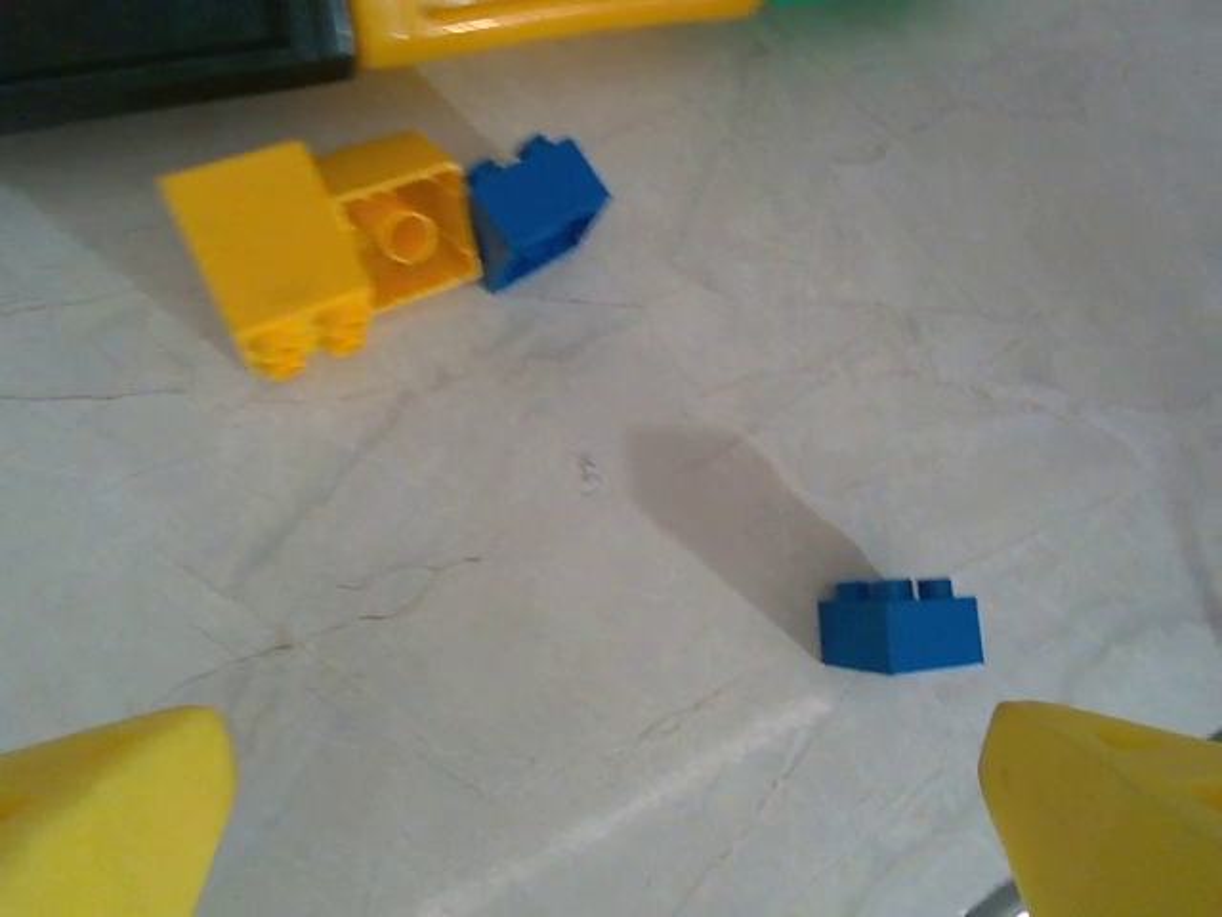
To grasp the loose blue brick seen at x=902, y=627, what opening width is needed in centimetres? Round it. Leave out the unit.

3

How far away from the viewer does the loose blue brick seen at x=902, y=627 sit in centimetres? Round it. Leave out the unit.

20

how big is the loose blue brick seen at x=902, y=627 lengthwise
Use centimetres. Round it. Leave out the unit.

4

